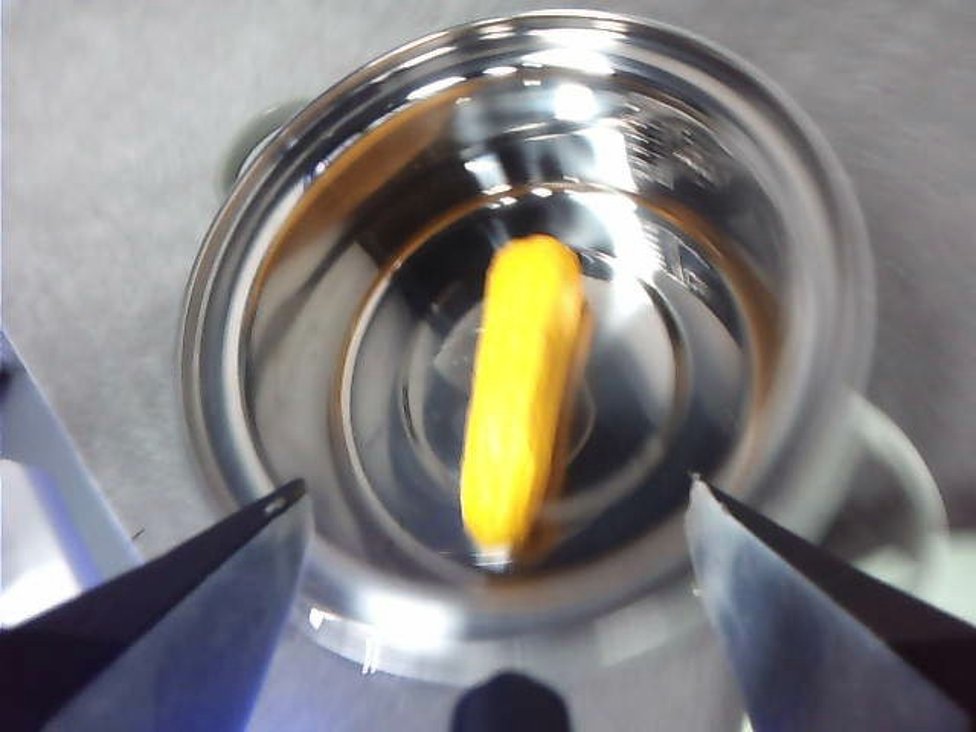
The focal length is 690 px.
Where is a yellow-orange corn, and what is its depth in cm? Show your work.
Pixel: (525, 389)
Edges: (499, 566), (548, 236)
Size in pixels = sqrt((548 - 499)^2 + (566 - 236)^2) = 334 px
Physical size ≈ 13.8 cm
Distance from the camera = focal length * physical size / size in pixels = 690 * 13.8 / 334 = 28.5 cm
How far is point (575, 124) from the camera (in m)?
0.29
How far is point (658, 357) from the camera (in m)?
0.32
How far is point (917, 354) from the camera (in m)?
0.32
